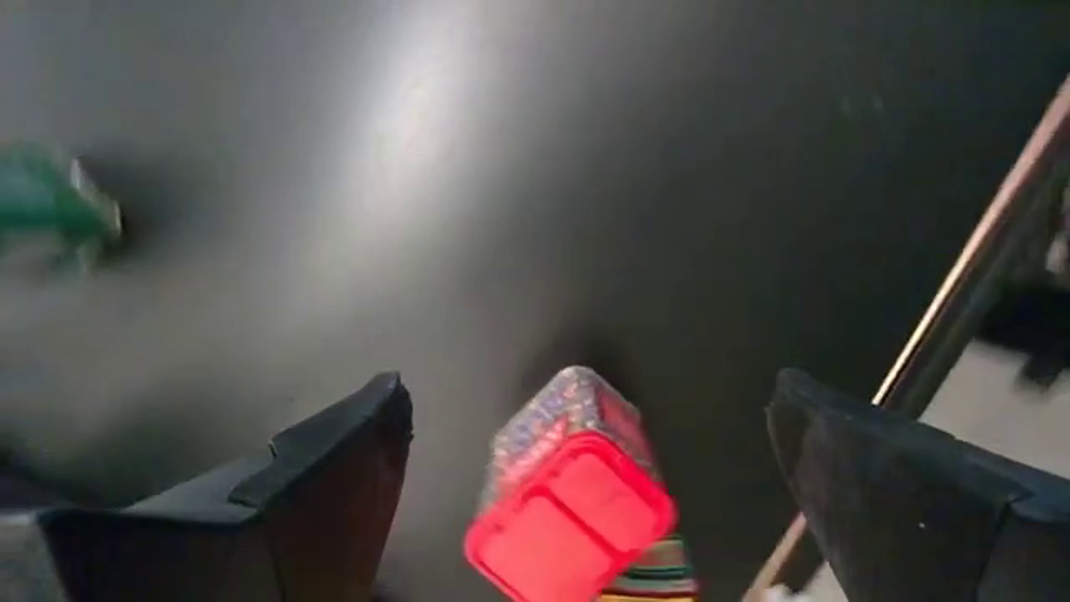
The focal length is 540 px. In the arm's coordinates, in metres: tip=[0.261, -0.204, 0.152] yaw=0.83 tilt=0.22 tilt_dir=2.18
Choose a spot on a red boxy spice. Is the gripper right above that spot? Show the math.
Red boxy spice: pixel (569, 512)
Going straight down, the gripper lands at: (548, 303)
Gap right in the picture ≈ 0.003 m
Gap up in the picture ≈ -0.061 m
Picture right, in the arm's axes = (cos(yaw), sin(yaw)) = (cos(0.83), sin(0.83)) = (0.675, 0.738)
Picture up, in the arm's axes = (-sin(yaw), cos(yaw)) = (-0.738, 0.675)
Move = gap right * picture right + gap up * picture up = 0.003 * (0.675, 0.738) + (-0.061) * (-0.738, 0.675) = (0.047, -0.039) m
Goal = tip + move = (0.261, -0.204) + (0.047, -0.039) = (0.308, -0.243) m
Length of the move = sqrt(0.047^2 + (-0.039)^2) = 0.061 m
Lined up (within 0.02 m)? 0.061 >= 0.02, so no
